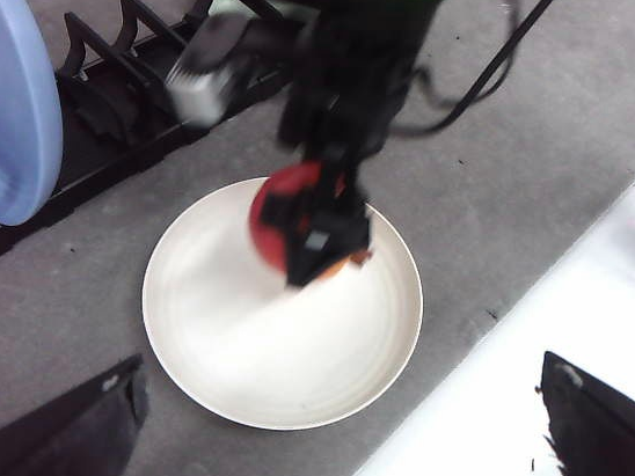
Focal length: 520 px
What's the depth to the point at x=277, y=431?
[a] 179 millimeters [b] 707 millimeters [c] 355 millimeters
[c]

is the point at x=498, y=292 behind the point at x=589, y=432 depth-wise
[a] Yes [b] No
[a]

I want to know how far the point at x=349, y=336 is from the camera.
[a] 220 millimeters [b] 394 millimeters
[b]

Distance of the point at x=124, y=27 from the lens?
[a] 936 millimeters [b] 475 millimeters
[b]

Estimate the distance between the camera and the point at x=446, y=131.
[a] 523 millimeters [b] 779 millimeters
[a]

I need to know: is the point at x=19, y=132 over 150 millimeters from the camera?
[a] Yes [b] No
[a]

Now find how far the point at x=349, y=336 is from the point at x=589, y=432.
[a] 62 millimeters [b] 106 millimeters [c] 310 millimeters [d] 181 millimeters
[c]

